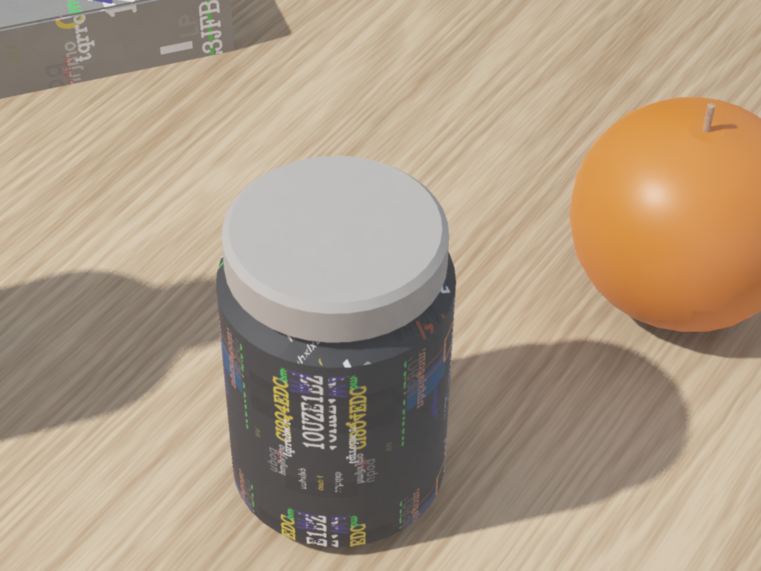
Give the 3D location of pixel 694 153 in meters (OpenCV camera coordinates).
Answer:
(0.100, -0.042, 0.509)

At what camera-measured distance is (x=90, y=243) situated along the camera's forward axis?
58.2 centimetres

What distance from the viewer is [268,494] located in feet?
1.56

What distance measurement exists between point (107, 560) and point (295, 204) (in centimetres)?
13.0

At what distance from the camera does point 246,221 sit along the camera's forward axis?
0.43 metres

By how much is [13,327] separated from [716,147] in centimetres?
24.5

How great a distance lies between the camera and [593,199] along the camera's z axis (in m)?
0.52

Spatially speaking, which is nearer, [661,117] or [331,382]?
[331,382]

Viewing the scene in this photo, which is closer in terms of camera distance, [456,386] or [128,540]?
[128,540]

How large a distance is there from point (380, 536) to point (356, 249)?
103 mm

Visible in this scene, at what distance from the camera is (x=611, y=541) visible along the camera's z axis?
49.3cm

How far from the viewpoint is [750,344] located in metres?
0.55

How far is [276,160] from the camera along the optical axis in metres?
0.61

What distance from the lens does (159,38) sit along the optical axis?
0.65 metres

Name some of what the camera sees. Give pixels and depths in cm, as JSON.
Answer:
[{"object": "jar", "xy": [337, 348], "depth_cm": 42.5}]

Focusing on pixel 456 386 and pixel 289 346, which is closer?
pixel 289 346

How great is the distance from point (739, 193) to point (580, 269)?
0.09 meters

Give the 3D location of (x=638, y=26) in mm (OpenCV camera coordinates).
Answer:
(109, -110, 678)
